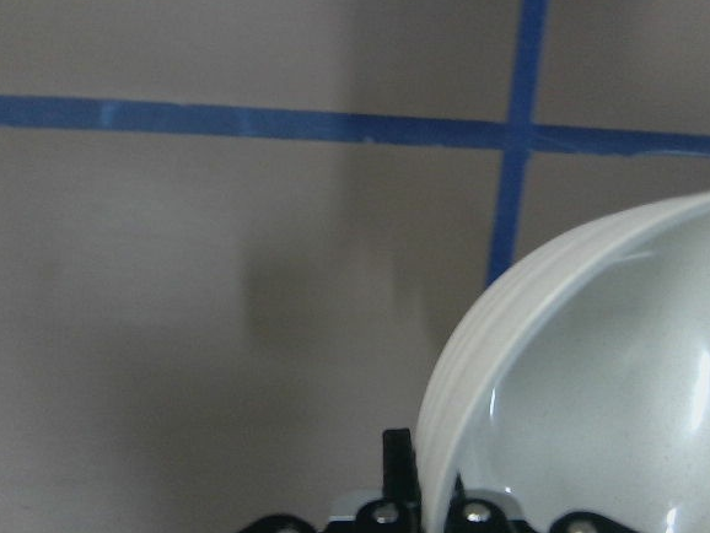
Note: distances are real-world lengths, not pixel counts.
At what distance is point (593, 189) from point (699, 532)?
130mm

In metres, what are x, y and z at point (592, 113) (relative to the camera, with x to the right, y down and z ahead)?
(0.096, -0.062, 0.227)

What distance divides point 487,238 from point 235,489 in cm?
14.2

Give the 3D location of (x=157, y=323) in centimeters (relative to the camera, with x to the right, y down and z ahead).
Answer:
(-7.1, 2.1, 20.8)

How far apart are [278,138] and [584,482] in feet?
0.516

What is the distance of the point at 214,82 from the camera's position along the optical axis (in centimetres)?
19.4

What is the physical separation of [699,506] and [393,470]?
0.121 m

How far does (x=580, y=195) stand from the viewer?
0.233 meters

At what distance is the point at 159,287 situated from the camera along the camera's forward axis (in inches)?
8.06

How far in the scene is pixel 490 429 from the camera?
0.188 m

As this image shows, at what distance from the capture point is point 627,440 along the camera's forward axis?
19.1 cm

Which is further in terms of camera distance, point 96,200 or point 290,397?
point 290,397

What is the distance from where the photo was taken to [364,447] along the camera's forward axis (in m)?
0.236

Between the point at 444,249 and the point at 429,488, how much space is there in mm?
116

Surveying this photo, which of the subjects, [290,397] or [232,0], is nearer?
[232,0]

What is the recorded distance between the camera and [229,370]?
0.217 m

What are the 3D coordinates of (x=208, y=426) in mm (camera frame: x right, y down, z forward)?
(-56, 61, 220)

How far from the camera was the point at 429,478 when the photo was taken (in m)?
0.127

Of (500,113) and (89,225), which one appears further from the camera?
(500,113)

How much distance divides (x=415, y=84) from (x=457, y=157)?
0.032 metres

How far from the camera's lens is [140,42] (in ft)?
0.613

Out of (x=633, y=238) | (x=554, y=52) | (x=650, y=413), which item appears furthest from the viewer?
(x=554, y=52)

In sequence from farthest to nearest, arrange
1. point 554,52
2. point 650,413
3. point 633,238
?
point 554,52 > point 650,413 > point 633,238
